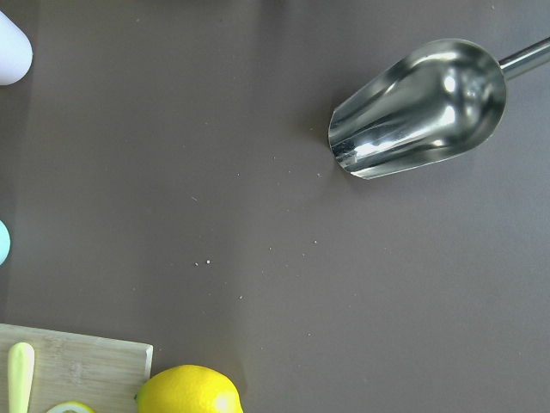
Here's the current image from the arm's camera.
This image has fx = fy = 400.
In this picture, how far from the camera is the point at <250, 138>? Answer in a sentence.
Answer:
The camera is separated from the point at <250, 138> by 14.7 inches.
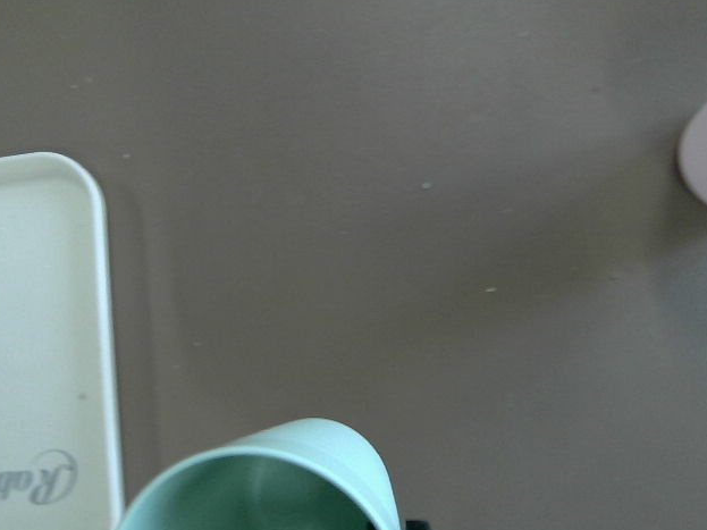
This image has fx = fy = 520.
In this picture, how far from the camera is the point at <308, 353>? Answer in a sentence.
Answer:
The camera is separated from the point at <308, 353> by 10.4 inches.
